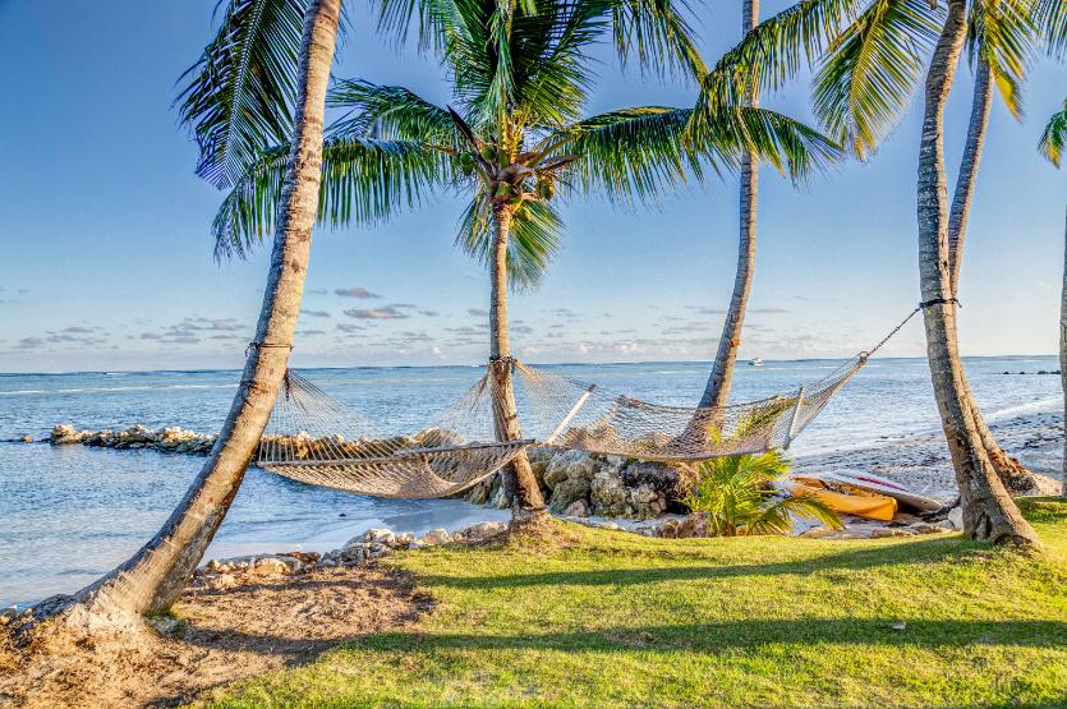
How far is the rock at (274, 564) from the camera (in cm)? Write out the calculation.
Opposite edges: (252, 565), (302, 565)
Real size ≈ 29.9 cm
Size in the image = 302 - 252 = 50 px
Focal length ≈ 640 px
Depth = focal length × real size / size in the image = 640 × 29.9 / 50 = 382.7 cm
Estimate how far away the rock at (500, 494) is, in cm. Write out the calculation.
Opposite edges: (500, 474), (500, 509)
Real size ≈ 39.2 cm
Size in the image = 509 - 474 = 35 px
Depth = focal length × real size / size in the image = 640 × 39.2 / 35 = 716.8 cm
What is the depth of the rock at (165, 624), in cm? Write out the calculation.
Opposite edges: (149, 628), (184, 621)
Real size ≈ 14.7 cm
Size in the image = √((184 - 149)² + (628 - 621)²) = 36 px
Depth = focal length × real size / size in the image = 640 × 14.7 / 36 = 261.3 cm
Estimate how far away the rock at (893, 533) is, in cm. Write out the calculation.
Opposite edges: (870, 533), (915, 530)
Real size ≈ 34.9 cm
Size in the image = √((915 - 870)² + (533 - 530)²) = 45 px
Depth = focal length × real size / size in the image = 640 × 34.9 / 45 = 496.4 cm
